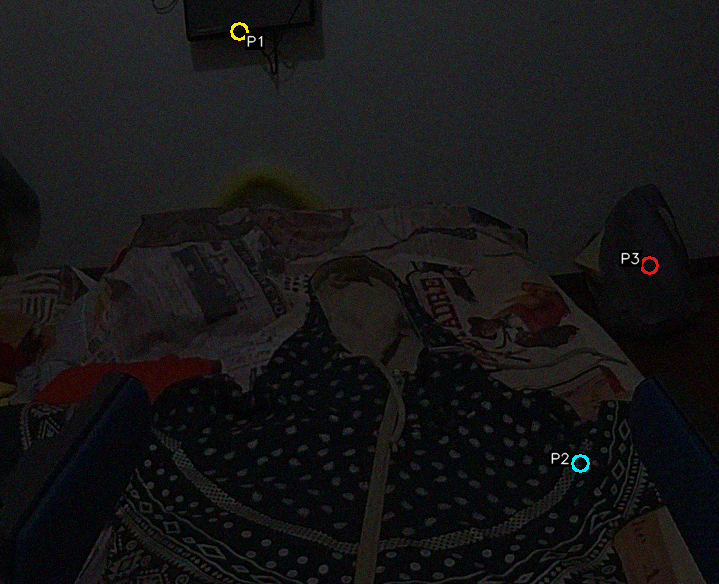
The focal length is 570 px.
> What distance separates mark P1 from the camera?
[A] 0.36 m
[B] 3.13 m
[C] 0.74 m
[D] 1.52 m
[D]
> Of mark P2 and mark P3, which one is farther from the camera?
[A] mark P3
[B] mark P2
[A]
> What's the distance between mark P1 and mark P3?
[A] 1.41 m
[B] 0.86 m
[A]
